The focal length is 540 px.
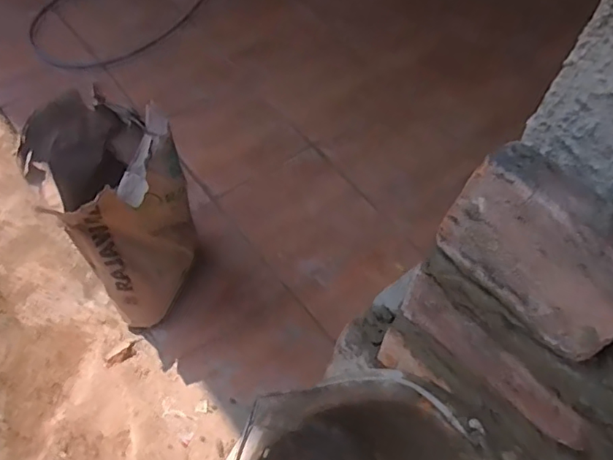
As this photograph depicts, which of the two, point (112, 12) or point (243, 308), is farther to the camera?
point (112, 12)

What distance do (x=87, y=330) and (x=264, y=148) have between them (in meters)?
0.827

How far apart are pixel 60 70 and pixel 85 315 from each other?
3.040 feet

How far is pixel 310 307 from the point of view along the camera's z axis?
152.1cm

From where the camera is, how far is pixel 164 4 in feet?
6.934

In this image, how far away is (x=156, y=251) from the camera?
1.323 meters

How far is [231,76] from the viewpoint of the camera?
83.67 inches

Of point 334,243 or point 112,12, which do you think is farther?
point 112,12

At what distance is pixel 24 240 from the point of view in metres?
1.568

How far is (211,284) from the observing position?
63.89 inches

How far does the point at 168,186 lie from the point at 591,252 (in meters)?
0.919

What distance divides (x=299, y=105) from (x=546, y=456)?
167.6cm

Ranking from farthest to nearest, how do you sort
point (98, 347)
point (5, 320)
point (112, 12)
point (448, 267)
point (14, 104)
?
point (112, 12) > point (14, 104) > point (5, 320) > point (98, 347) > point (448, 267)

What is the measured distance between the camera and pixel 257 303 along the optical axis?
1.604 metres

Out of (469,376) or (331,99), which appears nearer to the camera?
(469,376)

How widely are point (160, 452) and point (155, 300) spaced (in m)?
0.404

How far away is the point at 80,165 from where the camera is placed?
1182 millimetres

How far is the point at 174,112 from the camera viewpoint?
1.974 m

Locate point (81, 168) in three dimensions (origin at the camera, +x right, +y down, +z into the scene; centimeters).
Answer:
(-50.9, -13.6, 118.9)

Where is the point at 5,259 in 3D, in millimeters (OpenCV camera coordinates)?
(-954, 89, 1602)

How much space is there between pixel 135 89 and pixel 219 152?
434 mm

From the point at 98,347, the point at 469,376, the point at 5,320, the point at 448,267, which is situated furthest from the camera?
the point at 5,320

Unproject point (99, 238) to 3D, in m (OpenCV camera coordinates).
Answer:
(-0.483, 0.019, 1.208)
